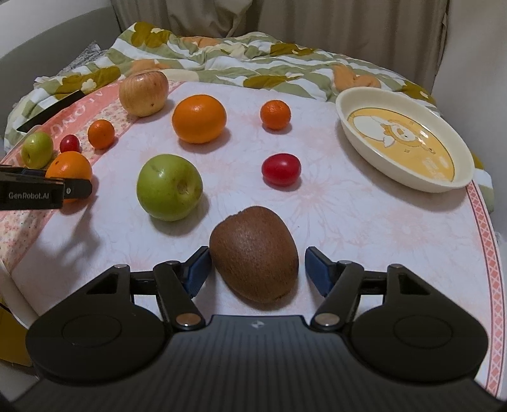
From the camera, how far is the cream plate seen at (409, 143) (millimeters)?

262 mm

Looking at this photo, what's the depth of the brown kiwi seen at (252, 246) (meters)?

0.136 m

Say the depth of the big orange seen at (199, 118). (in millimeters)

226 mm

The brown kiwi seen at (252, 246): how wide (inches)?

2.0 in

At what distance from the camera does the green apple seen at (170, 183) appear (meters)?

0.161 m

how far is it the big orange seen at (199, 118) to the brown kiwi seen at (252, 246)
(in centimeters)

15.1 cm

